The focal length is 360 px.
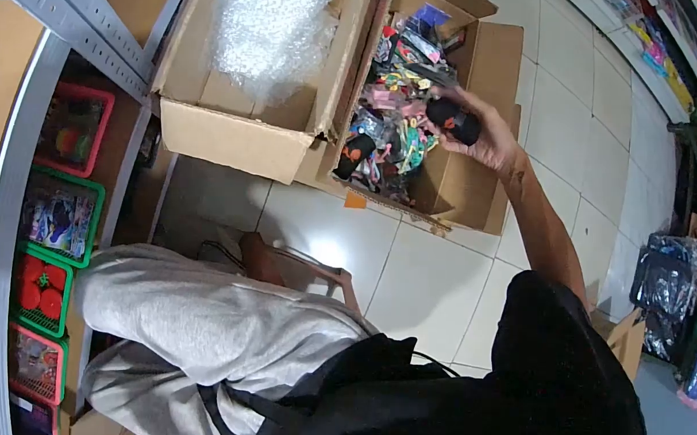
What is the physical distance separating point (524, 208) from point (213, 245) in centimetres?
74.8

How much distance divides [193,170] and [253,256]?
0.989 feet

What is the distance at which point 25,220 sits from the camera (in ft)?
1.236

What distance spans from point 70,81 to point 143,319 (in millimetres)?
379

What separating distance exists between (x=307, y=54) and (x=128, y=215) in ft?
1.751

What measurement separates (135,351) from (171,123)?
0.413 metres

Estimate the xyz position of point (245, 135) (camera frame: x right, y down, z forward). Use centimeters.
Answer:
(-13.0, -10.6, 43.3)

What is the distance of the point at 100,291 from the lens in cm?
38.6

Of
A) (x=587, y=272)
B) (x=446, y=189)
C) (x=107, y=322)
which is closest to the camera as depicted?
(x=107, y=322)

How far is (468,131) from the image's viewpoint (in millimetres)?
469

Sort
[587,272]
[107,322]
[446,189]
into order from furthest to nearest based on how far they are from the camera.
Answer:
[587,272], [446,189], [107,322]

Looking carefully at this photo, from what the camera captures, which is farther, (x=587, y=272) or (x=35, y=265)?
(x=587, y=272)

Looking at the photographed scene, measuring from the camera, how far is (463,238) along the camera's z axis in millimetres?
1158

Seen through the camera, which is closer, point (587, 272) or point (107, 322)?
point (107, 322)

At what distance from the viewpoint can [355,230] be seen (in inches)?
64.70

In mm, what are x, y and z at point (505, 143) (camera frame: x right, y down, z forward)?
(229, -106, 467)

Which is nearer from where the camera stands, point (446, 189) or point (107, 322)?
point (107, 322)

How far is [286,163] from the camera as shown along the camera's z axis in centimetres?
47.0

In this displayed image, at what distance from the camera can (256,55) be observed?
1.769 ft

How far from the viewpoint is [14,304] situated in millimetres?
383

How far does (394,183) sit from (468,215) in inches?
5.94

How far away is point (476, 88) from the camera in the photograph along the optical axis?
544 millimetres

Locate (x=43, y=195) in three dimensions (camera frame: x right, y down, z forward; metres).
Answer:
(-0.453, -0.041, 0.387)
